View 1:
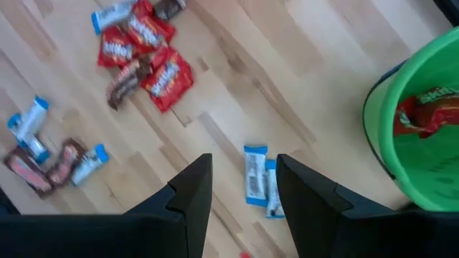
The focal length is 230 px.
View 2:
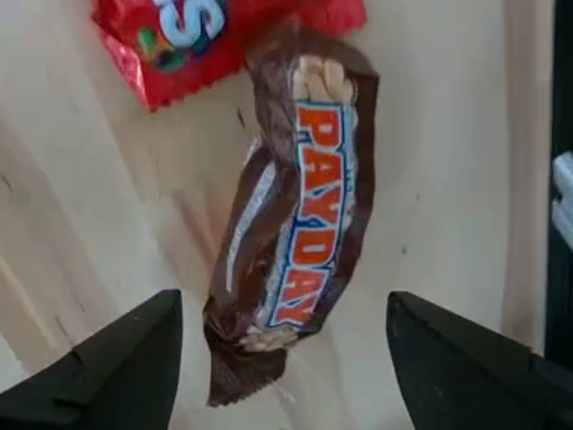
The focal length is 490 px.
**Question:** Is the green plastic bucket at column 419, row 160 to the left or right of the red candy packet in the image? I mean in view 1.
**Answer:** right

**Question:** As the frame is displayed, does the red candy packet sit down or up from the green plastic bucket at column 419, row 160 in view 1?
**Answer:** up

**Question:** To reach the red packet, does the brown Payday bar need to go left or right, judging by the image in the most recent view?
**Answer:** left

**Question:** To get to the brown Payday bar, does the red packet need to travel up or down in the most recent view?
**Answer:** down

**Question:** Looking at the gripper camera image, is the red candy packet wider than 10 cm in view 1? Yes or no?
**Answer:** no

